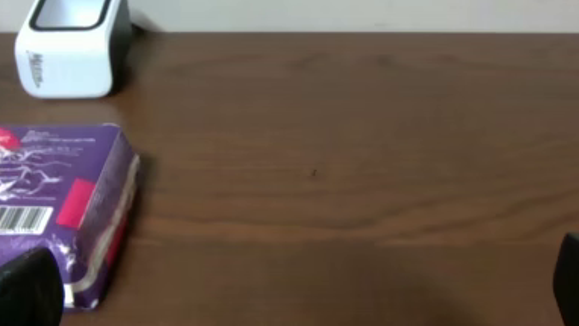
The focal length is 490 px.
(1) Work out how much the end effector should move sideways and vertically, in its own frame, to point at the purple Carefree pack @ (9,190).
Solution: left 6.4 inches and down 3.3 inches
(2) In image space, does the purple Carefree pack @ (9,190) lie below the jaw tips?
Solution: no
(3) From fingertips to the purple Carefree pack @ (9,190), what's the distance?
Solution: 9.4 inches
